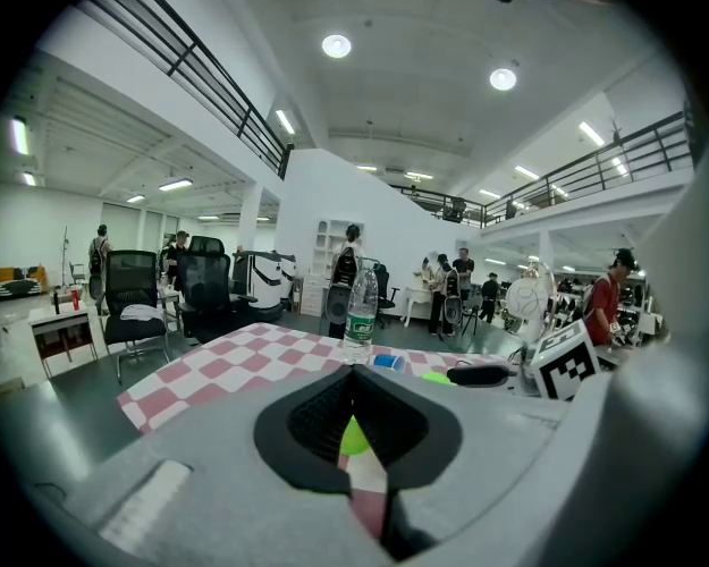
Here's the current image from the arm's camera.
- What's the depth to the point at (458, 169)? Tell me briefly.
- 572 cm, roughly.
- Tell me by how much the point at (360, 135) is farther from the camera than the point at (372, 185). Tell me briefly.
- Looks like 181 cm.
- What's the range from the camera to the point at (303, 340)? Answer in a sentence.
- It's roughly 63 cm from the lens.
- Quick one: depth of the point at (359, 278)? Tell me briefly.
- 51 cm or so.
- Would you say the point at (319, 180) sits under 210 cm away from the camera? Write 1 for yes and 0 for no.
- 0
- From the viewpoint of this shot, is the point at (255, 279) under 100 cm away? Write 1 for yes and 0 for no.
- 0
